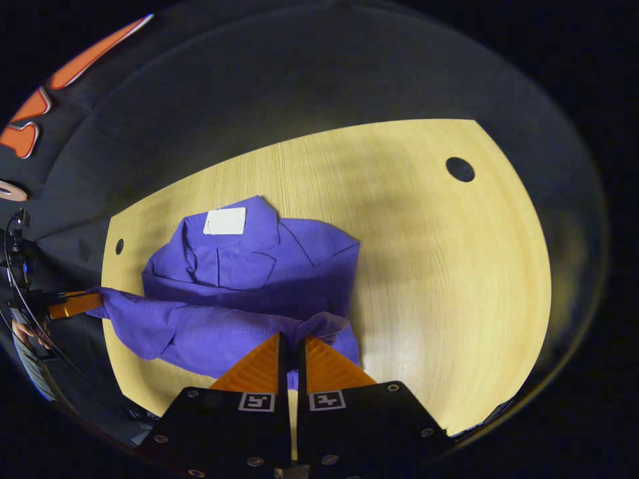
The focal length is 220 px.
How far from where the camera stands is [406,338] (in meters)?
0.228

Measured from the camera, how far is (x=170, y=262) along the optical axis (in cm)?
32.3

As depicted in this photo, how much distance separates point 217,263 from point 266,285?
3.86 inches

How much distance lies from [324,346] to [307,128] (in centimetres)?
36.3

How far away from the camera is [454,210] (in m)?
0.271

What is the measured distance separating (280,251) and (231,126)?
0.237 meters

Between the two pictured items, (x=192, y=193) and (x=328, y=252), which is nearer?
(x=328, y=252)

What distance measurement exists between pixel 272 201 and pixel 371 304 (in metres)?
0.227

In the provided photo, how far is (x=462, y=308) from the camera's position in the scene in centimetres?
22.4

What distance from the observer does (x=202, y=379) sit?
0.249 metres

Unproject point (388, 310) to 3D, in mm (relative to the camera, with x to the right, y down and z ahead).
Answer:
(89, 98, 246)

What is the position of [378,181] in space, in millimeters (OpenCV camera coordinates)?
(91, -98, 307)

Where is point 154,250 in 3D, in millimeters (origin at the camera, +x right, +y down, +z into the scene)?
(-348, 24, 359)

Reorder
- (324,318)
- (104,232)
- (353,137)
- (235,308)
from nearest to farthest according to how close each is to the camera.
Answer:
(324,318)
(235,308)
(353,137)
(104,232)

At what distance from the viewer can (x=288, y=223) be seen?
303mm

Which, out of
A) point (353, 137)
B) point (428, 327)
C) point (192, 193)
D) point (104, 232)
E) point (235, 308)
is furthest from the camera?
point (104, 232)

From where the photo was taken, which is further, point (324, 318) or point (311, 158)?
point (311, 158)

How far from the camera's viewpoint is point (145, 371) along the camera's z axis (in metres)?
0.266

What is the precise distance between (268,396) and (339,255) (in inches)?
8.70

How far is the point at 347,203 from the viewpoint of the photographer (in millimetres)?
306

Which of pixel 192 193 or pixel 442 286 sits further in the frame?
pixel 192 193

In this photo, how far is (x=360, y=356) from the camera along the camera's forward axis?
23.2cm

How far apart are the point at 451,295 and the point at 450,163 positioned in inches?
9.33
